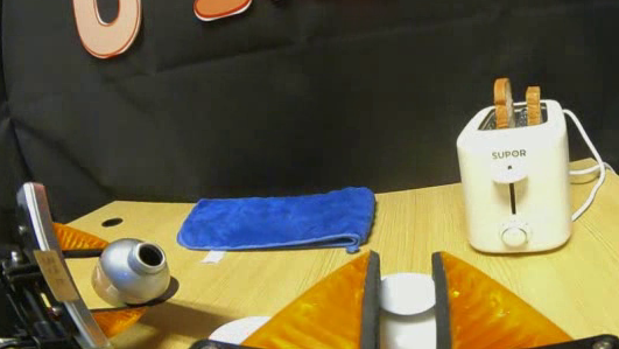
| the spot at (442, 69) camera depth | 51 centimeters |
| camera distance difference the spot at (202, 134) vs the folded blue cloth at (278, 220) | 9 centimeters |
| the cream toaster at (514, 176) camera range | 32 centimeters |
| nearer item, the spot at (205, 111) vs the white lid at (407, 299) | The white lid at (407, 299) |
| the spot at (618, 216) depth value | 35 centimeters |
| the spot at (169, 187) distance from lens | 82 centimeters |
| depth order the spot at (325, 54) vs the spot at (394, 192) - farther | The spot at (394, 192) |
